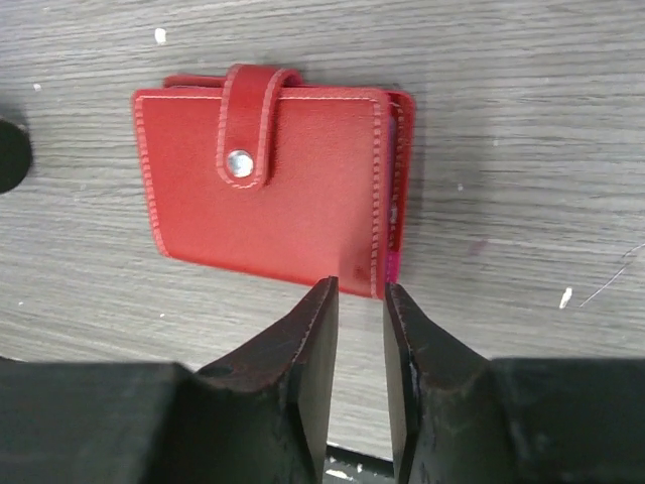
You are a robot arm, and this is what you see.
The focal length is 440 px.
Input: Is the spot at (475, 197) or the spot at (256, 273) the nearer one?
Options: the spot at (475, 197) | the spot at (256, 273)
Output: the spot at (475, 197)
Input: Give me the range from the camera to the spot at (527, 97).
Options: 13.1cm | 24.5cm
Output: 13.1cm
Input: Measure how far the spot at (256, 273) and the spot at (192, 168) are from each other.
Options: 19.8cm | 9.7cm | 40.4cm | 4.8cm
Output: 4.8cm
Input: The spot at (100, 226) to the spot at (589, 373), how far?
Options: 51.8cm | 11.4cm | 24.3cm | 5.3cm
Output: 24.3cm
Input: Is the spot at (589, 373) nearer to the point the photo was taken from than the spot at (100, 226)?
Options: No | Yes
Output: Yes
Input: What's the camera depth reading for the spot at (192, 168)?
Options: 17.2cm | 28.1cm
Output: 17.2cm
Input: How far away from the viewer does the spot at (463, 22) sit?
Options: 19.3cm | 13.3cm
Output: 13.3cm
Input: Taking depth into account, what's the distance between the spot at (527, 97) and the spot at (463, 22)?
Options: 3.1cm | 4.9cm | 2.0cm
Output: 3.1cm
